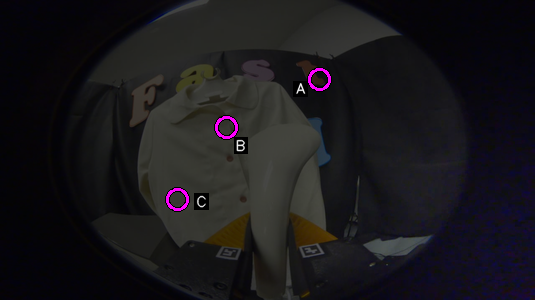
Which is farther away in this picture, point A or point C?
point A

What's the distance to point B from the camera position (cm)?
approx. 25.2 centimeters

